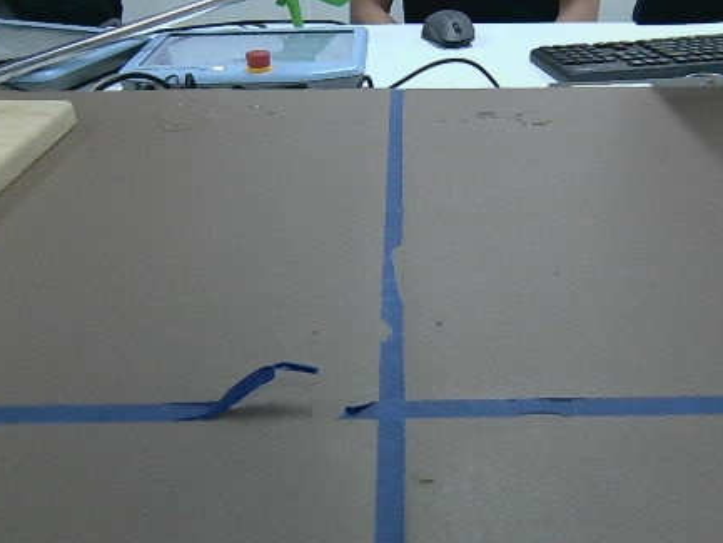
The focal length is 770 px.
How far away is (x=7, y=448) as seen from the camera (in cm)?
28.0

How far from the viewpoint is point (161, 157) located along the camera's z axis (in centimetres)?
51.7

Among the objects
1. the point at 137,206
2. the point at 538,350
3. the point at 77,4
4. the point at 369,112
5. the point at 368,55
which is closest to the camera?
the point at 538,350

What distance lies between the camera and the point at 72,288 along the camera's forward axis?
37.5 cm

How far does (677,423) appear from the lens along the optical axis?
27.7cm

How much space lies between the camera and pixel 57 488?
10.30 inches

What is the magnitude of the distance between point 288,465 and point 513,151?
1.034ft

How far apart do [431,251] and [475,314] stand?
62 mm

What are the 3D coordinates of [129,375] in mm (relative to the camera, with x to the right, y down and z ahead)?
(-93, 42, 315)

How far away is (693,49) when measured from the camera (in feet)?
3.433

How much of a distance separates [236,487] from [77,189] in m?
0.280

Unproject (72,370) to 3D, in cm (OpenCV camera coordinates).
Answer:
(-11.7, 4.0, 31.9)

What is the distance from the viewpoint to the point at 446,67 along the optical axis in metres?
1.048

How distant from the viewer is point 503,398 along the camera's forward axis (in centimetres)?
29.3

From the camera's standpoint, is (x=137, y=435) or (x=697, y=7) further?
(x=697, y=7)

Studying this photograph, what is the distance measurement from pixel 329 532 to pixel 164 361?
0.384 ft

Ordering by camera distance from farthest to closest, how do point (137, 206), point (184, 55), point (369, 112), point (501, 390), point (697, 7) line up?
point (184, 55) → point (697, 7) → point (369, 112) → point (137, 206) → point (501, 390)

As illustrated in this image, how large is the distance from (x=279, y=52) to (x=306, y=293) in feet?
2.366

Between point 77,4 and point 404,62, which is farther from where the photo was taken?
point 77,4

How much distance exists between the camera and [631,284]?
14.27 inches

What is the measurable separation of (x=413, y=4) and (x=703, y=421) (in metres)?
1.415

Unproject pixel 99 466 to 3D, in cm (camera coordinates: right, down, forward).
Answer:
(-9.0, 6.7, 27.0)

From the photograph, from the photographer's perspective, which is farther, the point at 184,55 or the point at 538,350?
the point at 184,55
